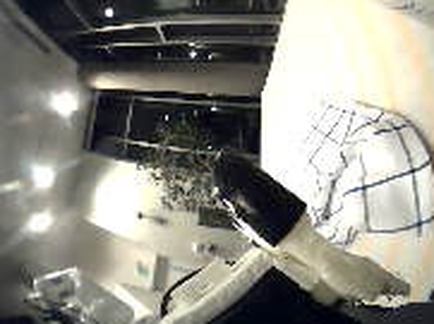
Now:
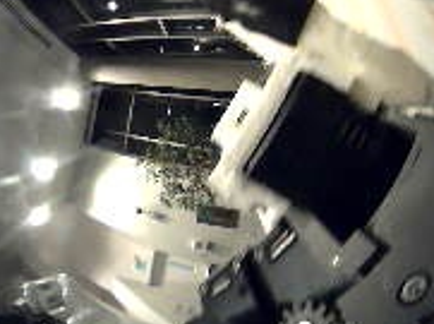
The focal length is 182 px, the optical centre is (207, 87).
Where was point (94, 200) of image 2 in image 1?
[95, 205]
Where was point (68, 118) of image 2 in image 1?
[67, 124]
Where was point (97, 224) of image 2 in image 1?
[97, 229]
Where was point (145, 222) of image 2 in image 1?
[146, 226]
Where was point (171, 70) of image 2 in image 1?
[169, 75]
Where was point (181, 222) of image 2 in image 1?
[182, 225]
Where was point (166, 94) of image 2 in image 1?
[164, 99]
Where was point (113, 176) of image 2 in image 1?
[113, 181]
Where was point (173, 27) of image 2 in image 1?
[171, 33]
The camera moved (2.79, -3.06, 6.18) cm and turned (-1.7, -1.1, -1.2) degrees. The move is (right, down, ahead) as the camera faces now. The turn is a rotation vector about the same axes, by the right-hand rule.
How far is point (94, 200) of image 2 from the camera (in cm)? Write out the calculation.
Same point in image 1: (95, 205)
Lens distortion: too large to triangulate
Estimated depth ≈ 317.2 cm
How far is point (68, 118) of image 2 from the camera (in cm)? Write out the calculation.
Same point in image 1: (67, 124)
Lens distortion: too large to triangulate
Estimated depth ≈ 347.5 cm
